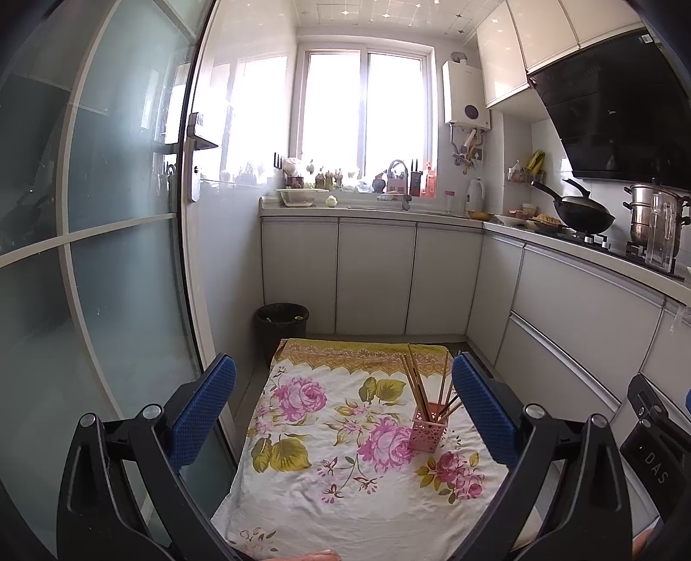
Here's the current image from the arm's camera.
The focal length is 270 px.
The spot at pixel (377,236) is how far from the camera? The spot at pixel (377,236) is at a depth of 4.4 feet.
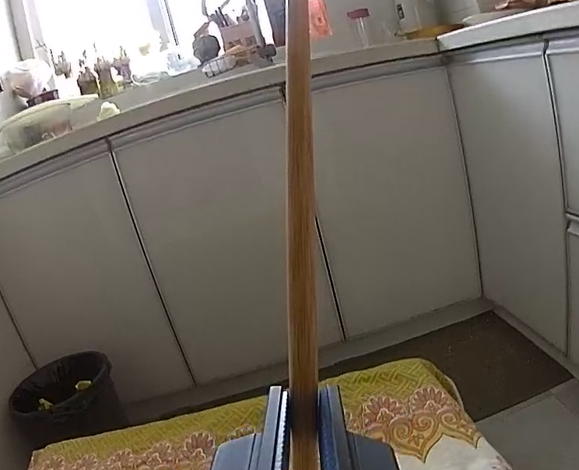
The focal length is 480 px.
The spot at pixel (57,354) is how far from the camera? The spot at pixel (57,354) is at a depth of 3.6 feet.
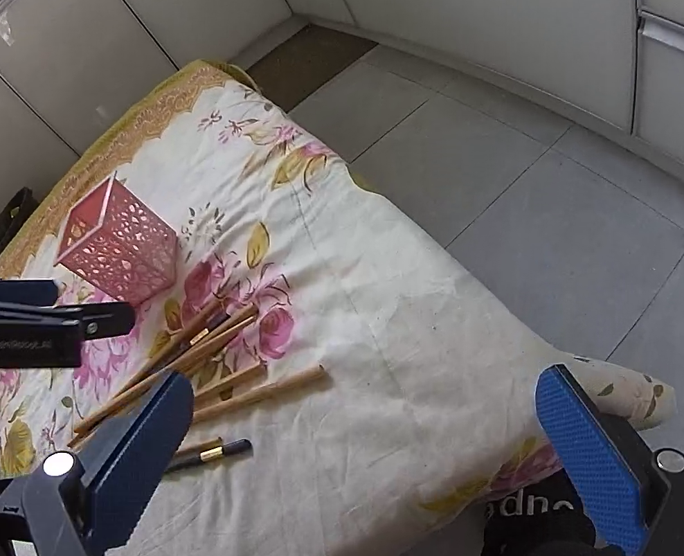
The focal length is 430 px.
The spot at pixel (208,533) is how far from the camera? The spot at pixel (208,533) is at a depth of 0.8 feet.
